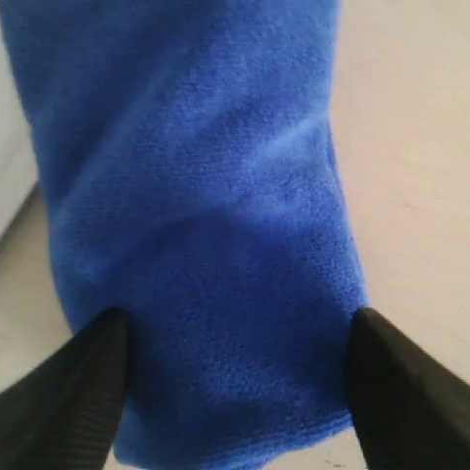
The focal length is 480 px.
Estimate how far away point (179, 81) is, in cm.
11.4
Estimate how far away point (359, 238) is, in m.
0.16
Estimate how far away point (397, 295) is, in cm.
16.7
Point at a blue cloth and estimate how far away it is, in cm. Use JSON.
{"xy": [178, 117], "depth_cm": 11.5}
